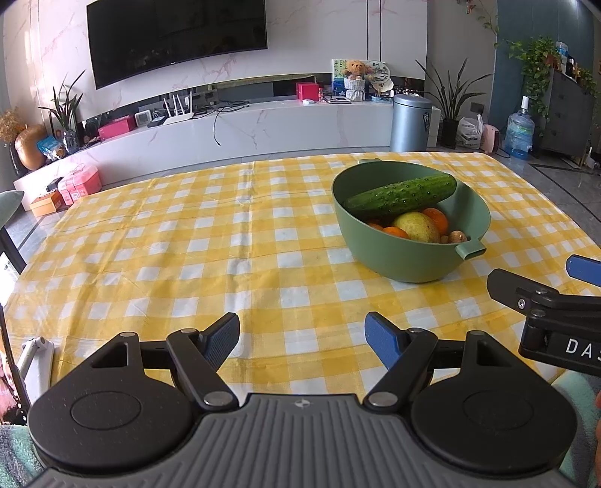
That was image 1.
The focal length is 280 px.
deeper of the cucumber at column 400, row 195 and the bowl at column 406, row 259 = cucumber
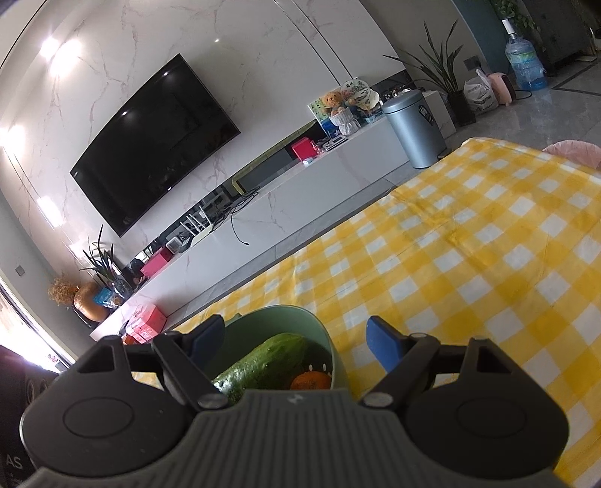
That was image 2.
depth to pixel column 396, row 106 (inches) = 49.2
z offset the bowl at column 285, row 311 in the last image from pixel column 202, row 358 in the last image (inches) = 6.2
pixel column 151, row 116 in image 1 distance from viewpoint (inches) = 63.6
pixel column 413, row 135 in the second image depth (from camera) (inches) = 51.5
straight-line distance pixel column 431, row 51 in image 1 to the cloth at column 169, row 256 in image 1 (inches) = 90.8
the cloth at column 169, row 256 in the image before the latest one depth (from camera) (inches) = 14.2
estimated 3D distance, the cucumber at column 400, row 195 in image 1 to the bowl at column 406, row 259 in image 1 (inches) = 3.6
